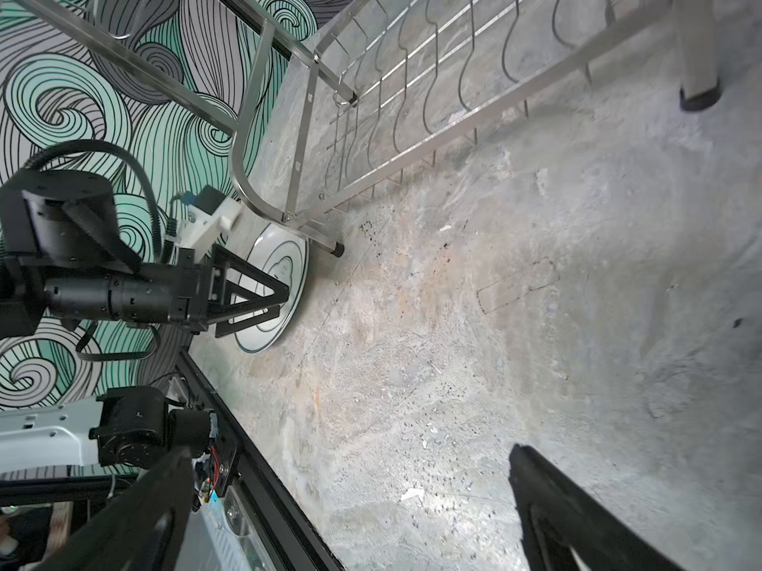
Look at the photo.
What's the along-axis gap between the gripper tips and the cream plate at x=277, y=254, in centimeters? 42.0cm from the fingertips.
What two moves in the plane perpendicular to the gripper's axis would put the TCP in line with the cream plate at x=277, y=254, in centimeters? Go 11.0cm to the left and 11.0cm down.
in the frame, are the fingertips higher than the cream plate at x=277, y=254 No.
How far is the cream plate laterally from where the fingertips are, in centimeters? About 11.0cm to the left, I think.
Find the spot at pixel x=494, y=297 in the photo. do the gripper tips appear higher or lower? In the photo, the gripper tips appear lower than the spot at pixel x=494, y=297.
